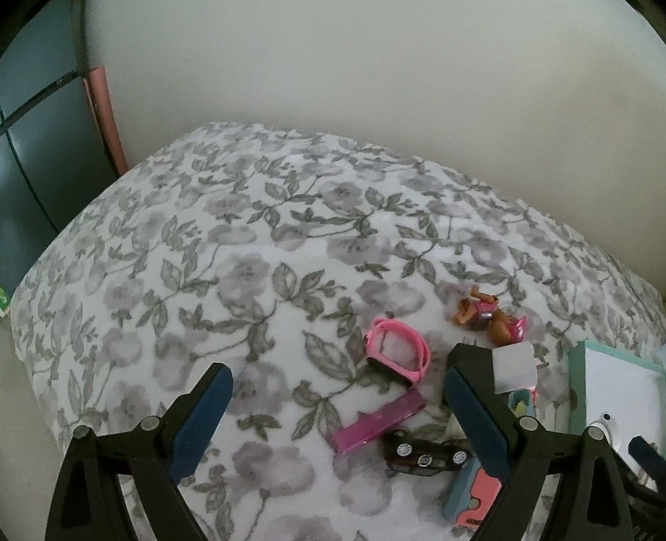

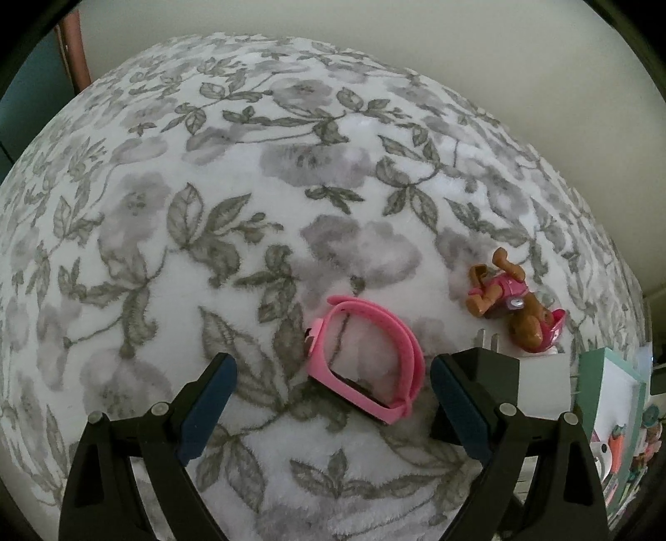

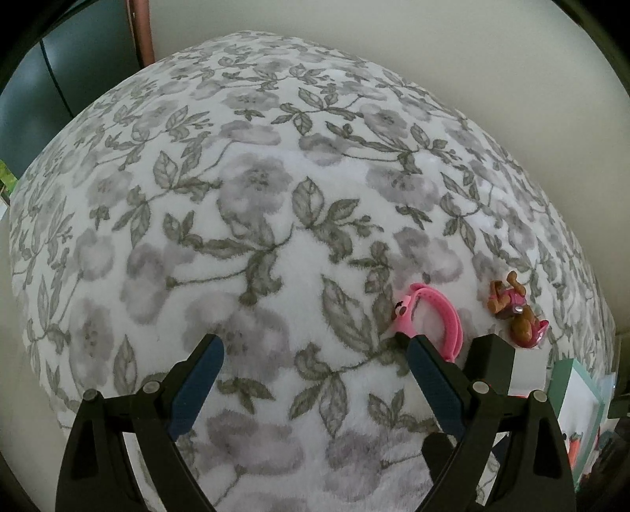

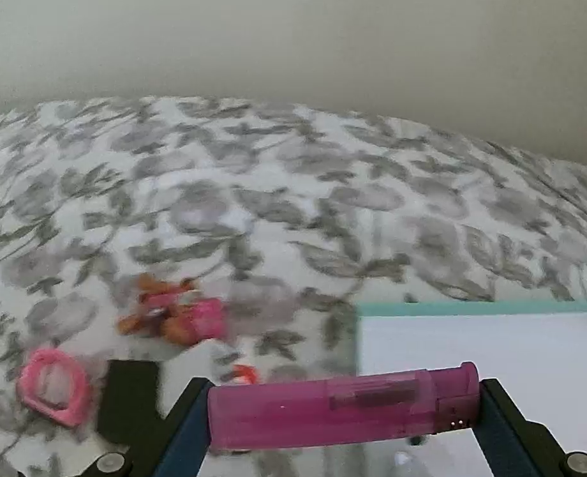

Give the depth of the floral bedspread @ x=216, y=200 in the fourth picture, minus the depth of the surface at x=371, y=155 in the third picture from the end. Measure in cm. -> 18.1
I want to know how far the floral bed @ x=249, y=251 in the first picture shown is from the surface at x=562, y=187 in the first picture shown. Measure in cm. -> 55.2
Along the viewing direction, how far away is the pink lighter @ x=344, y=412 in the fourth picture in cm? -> 9.8
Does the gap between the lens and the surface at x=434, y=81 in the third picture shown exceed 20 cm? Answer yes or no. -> yes
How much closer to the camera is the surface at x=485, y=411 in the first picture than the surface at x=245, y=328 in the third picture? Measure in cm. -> 7.6
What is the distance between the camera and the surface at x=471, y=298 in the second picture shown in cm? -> 12.6
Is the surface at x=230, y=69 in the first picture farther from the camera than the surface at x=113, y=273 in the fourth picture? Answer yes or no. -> yes
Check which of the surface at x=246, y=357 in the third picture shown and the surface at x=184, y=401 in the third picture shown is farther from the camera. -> surface at x=246, y=357 in the third picture shown
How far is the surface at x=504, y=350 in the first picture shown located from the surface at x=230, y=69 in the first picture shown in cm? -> 78.7
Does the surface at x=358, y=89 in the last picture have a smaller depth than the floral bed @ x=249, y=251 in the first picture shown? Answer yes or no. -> no
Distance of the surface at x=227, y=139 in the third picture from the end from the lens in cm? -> 15.9
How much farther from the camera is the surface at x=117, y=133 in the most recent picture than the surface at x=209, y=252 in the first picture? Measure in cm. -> 12.0
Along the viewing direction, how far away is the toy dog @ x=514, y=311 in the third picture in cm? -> 15.3
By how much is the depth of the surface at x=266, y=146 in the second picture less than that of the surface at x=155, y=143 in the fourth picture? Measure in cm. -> 26.4
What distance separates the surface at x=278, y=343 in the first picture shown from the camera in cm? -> 23.8
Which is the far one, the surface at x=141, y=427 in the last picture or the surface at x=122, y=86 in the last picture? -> surface at x=122, y=86 in the last picture
